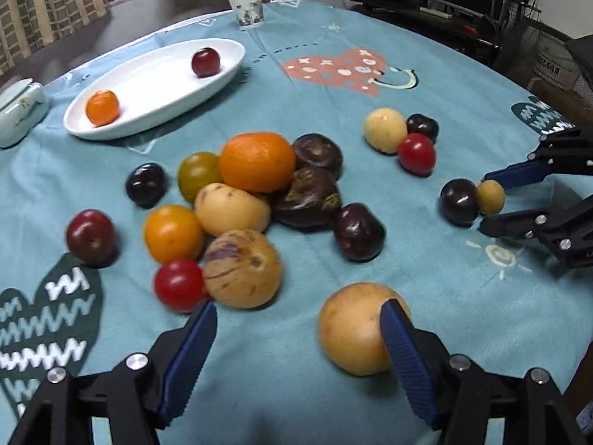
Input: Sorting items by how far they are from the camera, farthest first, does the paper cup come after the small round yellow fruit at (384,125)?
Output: no
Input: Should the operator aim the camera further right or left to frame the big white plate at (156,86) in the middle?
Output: left
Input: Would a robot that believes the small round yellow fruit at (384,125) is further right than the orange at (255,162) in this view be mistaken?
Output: no
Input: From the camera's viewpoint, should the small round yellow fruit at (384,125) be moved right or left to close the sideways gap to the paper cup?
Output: left
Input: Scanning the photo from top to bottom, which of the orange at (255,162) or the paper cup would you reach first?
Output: the paper cup
